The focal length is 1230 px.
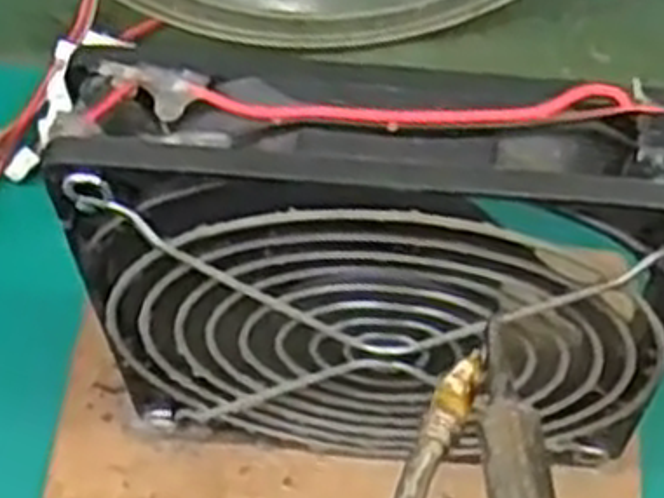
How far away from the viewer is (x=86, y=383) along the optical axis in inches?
12.52

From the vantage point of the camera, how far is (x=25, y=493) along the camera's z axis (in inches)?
12.04

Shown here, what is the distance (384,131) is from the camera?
0.682 feet

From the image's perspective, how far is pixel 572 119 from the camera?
0.210m

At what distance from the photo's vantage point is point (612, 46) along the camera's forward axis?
375 mm

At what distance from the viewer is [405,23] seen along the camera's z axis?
1.202 ft

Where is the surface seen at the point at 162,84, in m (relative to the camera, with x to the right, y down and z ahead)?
(-0.029, -0.029, 0.216)

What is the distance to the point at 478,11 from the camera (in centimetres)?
36.5

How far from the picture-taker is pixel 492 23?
1.248 feet

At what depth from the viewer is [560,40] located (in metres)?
0.376
